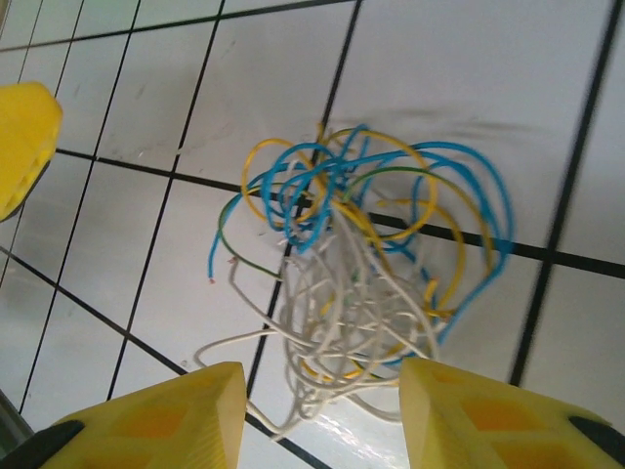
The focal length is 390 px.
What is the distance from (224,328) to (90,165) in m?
0.188

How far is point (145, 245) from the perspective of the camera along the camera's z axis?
0.236m

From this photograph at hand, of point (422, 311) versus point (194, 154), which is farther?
point (194, 154)

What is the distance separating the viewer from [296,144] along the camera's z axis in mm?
184

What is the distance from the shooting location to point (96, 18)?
1.067ft

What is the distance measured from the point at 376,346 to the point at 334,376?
0.065 feet

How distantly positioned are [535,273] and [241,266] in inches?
4.96

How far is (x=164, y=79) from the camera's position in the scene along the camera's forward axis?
254 millimetres

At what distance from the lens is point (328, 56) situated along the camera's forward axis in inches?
7.17

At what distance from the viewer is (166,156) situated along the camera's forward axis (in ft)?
0.783

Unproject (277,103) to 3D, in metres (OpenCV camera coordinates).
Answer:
(-0.017, -0.069, 0.195)

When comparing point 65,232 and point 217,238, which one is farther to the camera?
point 65,232

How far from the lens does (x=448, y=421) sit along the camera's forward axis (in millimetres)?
63

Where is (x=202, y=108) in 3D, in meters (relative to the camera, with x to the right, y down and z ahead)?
(-0.065, -0.077, 0.227)

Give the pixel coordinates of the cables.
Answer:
(352, 264)

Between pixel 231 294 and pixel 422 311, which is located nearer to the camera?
pixel 422 311

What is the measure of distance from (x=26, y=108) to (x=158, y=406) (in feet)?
0.511

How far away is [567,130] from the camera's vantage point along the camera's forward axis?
0.124 m
